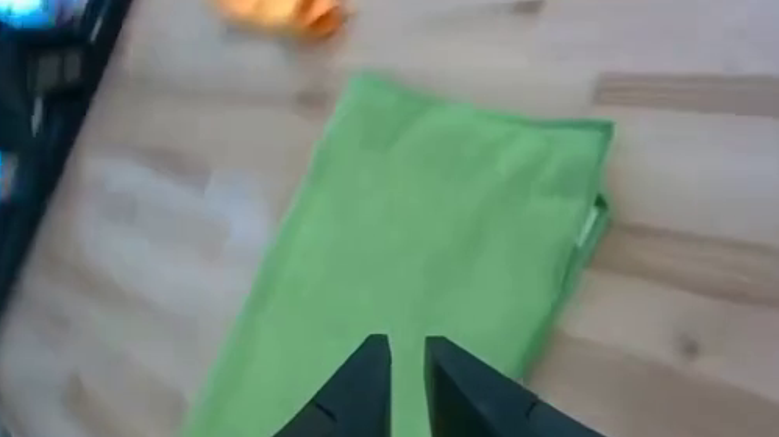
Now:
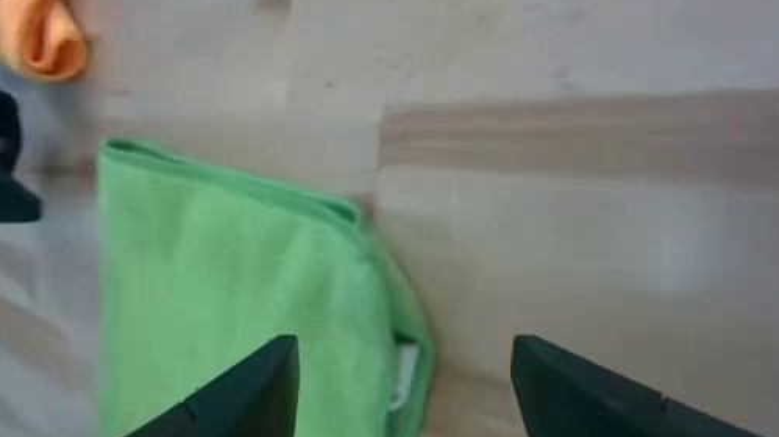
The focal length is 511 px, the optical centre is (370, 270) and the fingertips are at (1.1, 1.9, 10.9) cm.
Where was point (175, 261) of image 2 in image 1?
[391, 157]
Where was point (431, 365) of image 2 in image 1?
[605, 224]
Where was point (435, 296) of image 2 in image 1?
[620, 182]
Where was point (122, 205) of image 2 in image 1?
[362, 113]
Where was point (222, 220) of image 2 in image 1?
[449, 129]
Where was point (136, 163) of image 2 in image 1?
[388, 87]
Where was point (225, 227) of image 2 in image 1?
[451, 133]
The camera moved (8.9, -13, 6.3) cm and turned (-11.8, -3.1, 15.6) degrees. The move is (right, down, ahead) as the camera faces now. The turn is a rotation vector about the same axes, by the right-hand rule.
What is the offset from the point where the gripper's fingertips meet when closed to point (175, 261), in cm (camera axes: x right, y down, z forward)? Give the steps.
Same point in image 1: (391, 157)
Lens distortion: small
With the camera's turn undone = (391, 157) rotated by (11.8, 3.1, -15.6) degrees = (373, 35)
Parallax in y = 35 - 261 = -226 px
Pixels from centre = 35 - 270 = -235 px
Depth = (focal length * move down - pixels from centre * move ahead) / parallax = (511 * (-13) - (-235) * 6.3) / (-226) = (-6643 - (-1480.5)) / (-226) = -5162.5 / (-226) = 22.8 cm
Right of the camera = (x - centre x) * depth / focal length = (175 - 370) * 22.8 / 511 = -8.7 cm
Down from the camera = (y - centre y) * depth / focal length = (261 - 270) * 22.8 / 511 = -0.4 cm
Offset = (right, down, depth) - fingertips = (-8.7, -0.4, 22.8) - (1.1, 1.9, 10.9) = (-9.8, -2.3, 11.9) cm
Between the fingers? no
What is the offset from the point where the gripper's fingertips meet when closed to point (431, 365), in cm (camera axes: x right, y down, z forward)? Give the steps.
Same point in image 1: (605, 224)
Lens distortion: small
With the camera's turn undone = (605, 224) rotated by (11.8, 3.1, -15.6) degrees = (615, 41)
Parallax in y = 41 - 365 = -324 px
Pixels from centre = 41 - 270 = -229 px
Depth = (focal length * move down - pixels from centre * move ahead) / parallax = (511 * (-13) - (-229) * 6.3) / (-324) = (-6643 - (-1442.7)) / (-324) = -5200.3 / (-324) = 16.1 cm
Right of the camera = (x - centre x) * depth / focal length = (431 - 370) * 16.1 / 511 = 1.9 cm
Down from the camera = (y - centre y) * depth / focal length = (365 - 270) * 16.1 / 511 = 3.0 cm
Offset = (right, down, depth) - fingertips = (1.9, 3.0, 16.1) - (1.1, 1.9, 10.9) = (0.8, 1.1, 5.2) cm
Between the fingers? no
